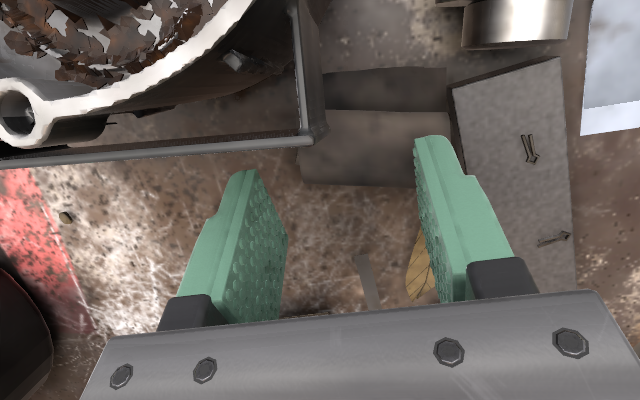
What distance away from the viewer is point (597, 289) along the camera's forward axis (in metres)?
0.17

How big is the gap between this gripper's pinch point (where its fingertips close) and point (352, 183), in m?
0.02

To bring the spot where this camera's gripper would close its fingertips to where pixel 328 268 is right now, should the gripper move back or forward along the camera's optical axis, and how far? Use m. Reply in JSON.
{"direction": "forward", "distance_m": 0.051}

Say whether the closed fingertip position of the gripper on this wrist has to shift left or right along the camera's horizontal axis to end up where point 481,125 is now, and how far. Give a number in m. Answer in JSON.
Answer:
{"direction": "right", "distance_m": 0.052}

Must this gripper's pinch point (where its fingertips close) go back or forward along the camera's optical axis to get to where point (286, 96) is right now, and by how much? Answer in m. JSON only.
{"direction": "forward", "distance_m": 0.020}

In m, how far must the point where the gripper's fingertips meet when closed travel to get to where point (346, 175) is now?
0.02

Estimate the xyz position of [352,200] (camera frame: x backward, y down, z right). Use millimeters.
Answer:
(-166, 0, 15)

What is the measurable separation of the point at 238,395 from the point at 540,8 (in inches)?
4.87

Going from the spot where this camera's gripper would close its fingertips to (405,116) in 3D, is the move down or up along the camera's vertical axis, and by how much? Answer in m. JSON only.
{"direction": "up", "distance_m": 0.030}

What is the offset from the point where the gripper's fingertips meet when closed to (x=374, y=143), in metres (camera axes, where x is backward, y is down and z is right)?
(-0.008, -0.020, 0.013)

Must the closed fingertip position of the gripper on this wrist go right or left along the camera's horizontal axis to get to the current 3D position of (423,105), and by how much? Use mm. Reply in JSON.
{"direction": "right", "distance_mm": 33}

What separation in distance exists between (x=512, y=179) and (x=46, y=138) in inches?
5.81

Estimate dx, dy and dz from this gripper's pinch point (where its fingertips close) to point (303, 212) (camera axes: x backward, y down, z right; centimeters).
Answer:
(-4.0, 0.8, -1.6)

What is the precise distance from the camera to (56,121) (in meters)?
0.07

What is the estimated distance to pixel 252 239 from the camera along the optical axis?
11.0 cm

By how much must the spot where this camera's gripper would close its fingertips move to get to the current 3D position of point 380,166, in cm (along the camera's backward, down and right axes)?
(-1.1, -1.1, 1.6)

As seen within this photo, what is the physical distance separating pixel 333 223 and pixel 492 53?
3.79 inches

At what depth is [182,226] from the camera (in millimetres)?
183

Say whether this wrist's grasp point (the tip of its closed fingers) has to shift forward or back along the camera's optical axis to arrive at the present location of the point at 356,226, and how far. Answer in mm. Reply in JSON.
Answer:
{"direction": "forward", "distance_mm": 40}

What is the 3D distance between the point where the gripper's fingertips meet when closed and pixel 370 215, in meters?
0.04
